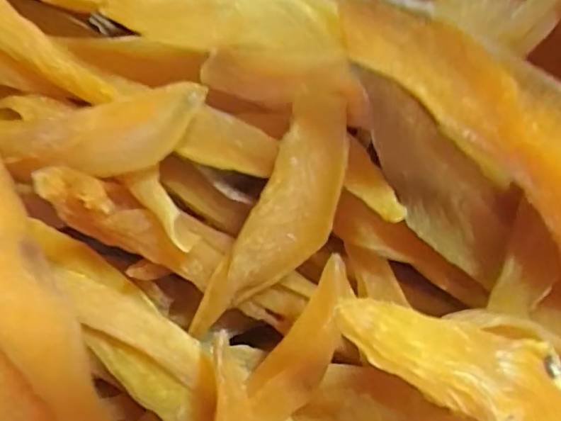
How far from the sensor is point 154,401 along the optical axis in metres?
0.130

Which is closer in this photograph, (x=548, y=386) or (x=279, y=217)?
(x=548, y=386)

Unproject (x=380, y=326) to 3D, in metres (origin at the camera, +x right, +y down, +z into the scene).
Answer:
(0.016, 0.019, 0.088)

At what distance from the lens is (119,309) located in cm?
12.1

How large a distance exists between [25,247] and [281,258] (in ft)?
0.173

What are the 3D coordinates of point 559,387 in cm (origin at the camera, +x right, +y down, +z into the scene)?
(4.7, 3.0, 9.1)

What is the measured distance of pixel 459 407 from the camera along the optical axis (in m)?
0.091

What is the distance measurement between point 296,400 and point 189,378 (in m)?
0.026

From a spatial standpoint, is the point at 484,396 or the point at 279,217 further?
the point at 279,217

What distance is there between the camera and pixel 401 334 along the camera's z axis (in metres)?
0.088

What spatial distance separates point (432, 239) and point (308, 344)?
0.120 feet

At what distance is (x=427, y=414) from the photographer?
0.131 metres

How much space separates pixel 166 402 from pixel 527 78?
0.105 m

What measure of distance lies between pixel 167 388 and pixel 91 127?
0.215ft

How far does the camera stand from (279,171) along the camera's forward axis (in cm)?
10.5

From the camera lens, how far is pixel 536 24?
0.331ft

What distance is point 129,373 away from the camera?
0.427ft

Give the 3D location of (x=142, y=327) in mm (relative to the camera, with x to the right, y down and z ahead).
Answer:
(-31, 27, 122)

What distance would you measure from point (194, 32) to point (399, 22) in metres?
0.047

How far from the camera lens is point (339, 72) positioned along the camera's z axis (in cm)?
10.0
